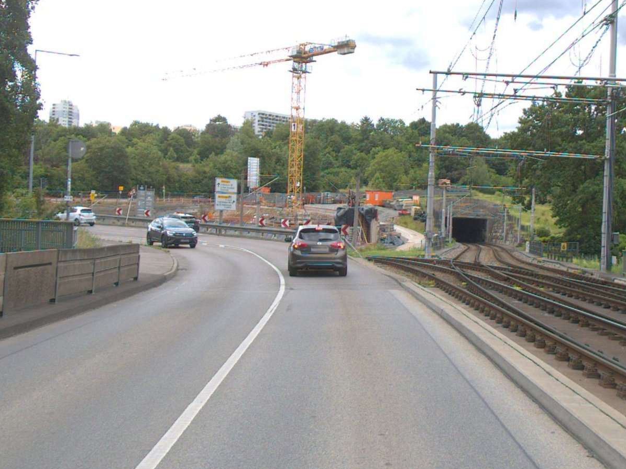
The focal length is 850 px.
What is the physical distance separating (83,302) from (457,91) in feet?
78.1

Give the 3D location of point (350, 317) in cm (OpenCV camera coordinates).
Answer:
(63, 135, 1435)

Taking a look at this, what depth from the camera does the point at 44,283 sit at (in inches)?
523

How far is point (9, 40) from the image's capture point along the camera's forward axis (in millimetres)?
26131

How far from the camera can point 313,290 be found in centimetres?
2048

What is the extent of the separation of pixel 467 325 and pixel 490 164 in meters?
38.9

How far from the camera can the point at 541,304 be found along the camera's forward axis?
18.0 m

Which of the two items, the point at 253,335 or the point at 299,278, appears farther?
the point at 299,278

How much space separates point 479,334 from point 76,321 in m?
6.09

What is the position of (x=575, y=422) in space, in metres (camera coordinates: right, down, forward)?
(2.02, 1.38, 6.42)

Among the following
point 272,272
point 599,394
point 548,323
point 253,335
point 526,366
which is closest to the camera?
point 599,394

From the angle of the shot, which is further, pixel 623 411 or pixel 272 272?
pixel 272 272

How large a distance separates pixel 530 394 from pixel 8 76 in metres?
21.7

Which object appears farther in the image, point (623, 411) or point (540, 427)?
point (623, 411)

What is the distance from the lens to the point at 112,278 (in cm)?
1747

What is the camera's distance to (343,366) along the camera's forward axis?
9.30m

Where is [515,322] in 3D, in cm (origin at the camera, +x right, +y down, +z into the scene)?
(329, 137, 1357)

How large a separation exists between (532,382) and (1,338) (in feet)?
21.5

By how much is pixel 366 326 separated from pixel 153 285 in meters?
8.63

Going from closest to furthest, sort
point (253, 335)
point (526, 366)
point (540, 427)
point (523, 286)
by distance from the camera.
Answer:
point (540, 427) < point (526, 366) < point (253, 335) < point (523, 286)

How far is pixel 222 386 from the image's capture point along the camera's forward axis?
816 cm

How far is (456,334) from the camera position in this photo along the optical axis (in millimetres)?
12222

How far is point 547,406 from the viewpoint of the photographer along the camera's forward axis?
23.7 ft
